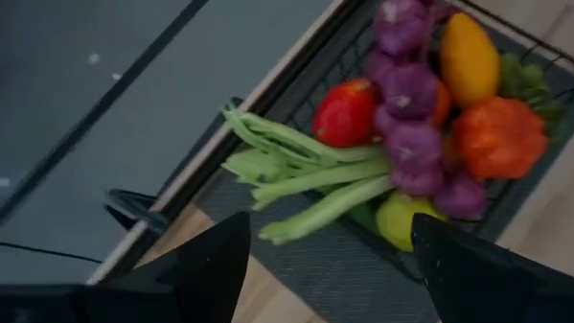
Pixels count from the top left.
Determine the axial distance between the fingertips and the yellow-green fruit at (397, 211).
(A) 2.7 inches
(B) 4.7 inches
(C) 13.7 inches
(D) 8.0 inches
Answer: D
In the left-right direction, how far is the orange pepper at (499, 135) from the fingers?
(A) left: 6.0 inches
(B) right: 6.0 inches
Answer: B
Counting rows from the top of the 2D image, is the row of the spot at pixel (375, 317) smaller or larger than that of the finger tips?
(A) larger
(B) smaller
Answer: A
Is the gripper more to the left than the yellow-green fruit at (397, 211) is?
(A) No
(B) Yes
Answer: B
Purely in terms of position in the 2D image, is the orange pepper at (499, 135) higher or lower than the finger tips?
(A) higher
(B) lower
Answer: A
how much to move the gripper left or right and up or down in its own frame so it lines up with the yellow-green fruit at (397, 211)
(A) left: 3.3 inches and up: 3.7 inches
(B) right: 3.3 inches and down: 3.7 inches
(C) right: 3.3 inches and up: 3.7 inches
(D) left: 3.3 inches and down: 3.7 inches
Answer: B
